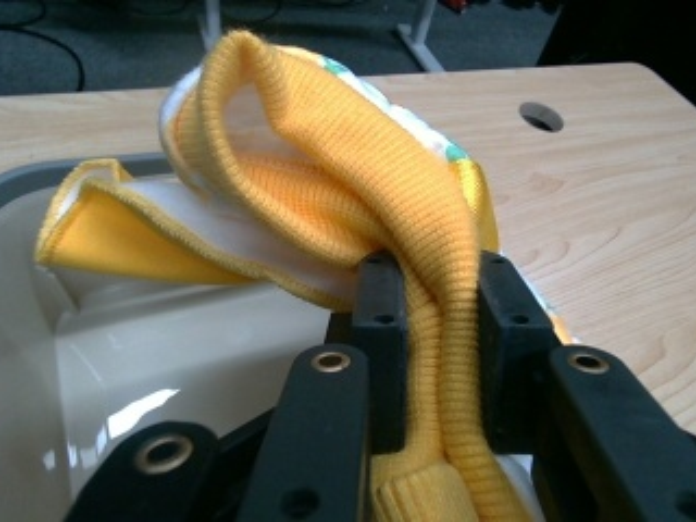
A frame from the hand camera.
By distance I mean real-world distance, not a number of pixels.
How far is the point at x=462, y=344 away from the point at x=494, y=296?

1.2 centimeters

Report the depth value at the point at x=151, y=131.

35.5 centimeters

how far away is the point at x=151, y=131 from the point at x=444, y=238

32.1 centimeters

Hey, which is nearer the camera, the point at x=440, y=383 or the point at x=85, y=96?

The point at x=440, y=383

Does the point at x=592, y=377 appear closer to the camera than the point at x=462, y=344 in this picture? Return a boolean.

True

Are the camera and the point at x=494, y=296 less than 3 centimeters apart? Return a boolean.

False

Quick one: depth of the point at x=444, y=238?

9.3 centimeters

